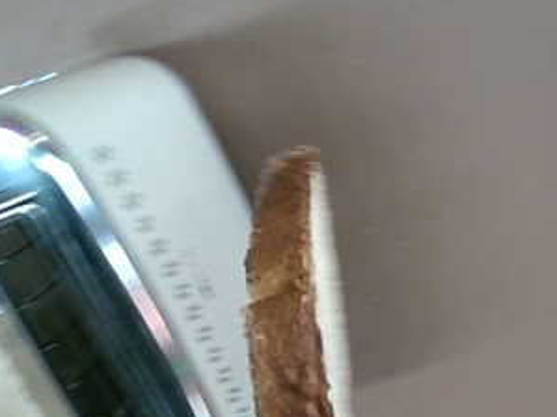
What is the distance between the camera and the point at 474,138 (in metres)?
0.462

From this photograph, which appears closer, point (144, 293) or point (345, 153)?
point (144, 293)

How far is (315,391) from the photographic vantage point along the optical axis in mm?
138

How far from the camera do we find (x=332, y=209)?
19.68 inches

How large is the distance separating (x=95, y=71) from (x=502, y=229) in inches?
10.84

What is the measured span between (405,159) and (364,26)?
0.089m

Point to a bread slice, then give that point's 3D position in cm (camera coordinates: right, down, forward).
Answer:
[297,349], at (0.4, 2.8, 14.2)

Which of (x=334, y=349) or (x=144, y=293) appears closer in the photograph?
(x=144, y=293)

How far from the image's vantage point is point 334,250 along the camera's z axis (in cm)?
51.0

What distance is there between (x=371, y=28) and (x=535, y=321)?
0.232 meters

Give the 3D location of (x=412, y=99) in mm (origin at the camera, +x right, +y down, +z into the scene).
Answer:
(87, -70, 463)

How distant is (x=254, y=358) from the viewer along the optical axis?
0.478ft

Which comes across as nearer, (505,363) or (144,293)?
(144,293)

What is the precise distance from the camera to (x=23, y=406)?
0.368 m

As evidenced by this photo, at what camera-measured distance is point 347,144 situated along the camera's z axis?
0.482 meters

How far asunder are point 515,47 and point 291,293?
343mm

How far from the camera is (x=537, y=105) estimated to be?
0.446 m

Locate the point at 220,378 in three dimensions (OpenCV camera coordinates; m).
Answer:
(-0.030, 0.091, 0.384)
